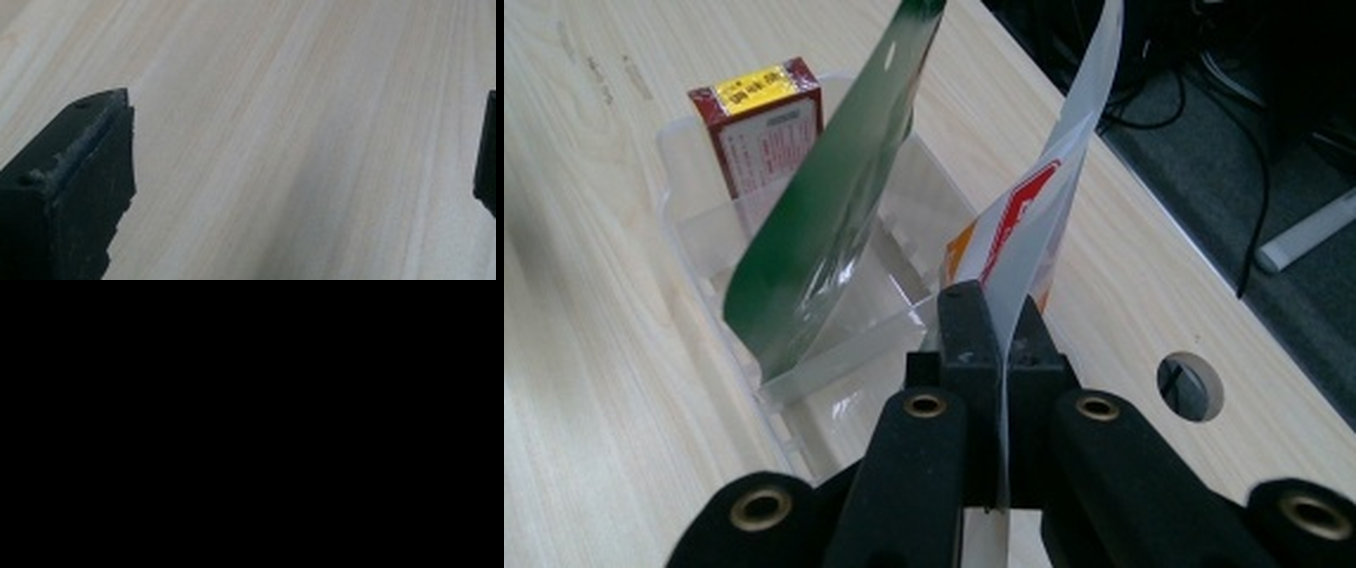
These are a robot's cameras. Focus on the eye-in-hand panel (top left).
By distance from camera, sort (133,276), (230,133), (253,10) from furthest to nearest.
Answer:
1. (253,10)
2. (230,133)
3. (133,276)

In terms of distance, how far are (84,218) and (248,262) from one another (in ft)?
0.266

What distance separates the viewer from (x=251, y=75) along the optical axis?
0.586 feet

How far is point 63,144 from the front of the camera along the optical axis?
2.96 inches

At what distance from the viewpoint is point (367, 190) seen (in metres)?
0.163

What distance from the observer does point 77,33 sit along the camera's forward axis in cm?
18.0

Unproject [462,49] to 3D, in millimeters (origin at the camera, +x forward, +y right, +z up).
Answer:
(193, 85, 36)

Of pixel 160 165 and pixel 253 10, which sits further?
pixel 253 10

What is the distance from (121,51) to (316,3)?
79 mm

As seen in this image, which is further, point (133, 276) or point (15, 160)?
point (133, 276)

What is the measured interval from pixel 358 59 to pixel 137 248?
0.103m

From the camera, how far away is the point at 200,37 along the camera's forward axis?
184 millimetres

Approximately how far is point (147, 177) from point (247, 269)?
41 mm

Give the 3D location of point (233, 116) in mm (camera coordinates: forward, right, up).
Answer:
(171, -5, 8)

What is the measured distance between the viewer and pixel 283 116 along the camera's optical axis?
0.565 ft

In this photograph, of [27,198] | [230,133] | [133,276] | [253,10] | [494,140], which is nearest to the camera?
[27,198]

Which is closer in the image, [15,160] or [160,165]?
[15,160]

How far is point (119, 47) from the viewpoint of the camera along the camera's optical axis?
0.587 feet

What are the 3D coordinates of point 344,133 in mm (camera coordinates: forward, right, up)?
(172, 33, 3)

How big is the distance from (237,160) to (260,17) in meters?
0.061

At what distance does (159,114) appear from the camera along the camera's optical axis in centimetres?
16.8

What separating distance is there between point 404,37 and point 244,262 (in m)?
0.107

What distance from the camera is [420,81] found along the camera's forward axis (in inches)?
7.26
